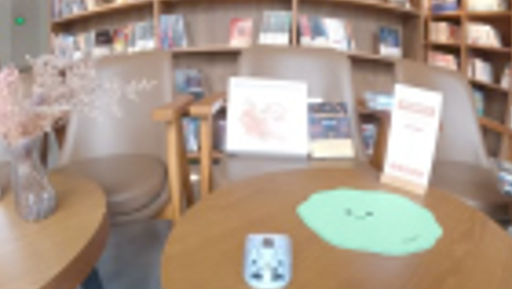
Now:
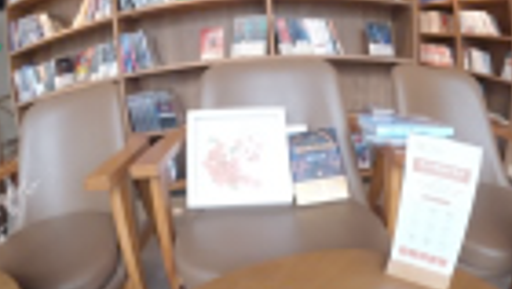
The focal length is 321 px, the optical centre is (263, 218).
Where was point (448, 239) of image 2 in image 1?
[422, 156]
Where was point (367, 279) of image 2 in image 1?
[367, 183]
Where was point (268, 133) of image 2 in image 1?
[293, 101]
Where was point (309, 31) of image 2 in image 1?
[327, 28]
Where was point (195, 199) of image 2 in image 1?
[231, 144]
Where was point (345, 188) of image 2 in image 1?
[351, 148]
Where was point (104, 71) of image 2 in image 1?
[141, 46]
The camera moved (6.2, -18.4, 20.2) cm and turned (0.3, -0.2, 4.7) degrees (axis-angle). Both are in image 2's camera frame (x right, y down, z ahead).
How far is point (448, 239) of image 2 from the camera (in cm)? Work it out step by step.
In image 1: (422, 156)
Lens distortion: too large to triangulate
Estimated depth ≈ 40.2 cm
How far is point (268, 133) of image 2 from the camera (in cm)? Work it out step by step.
In image 1: (293, 101)
Lens distortion: too large to triangulate
Estimated depth ≈ 92.9 cm
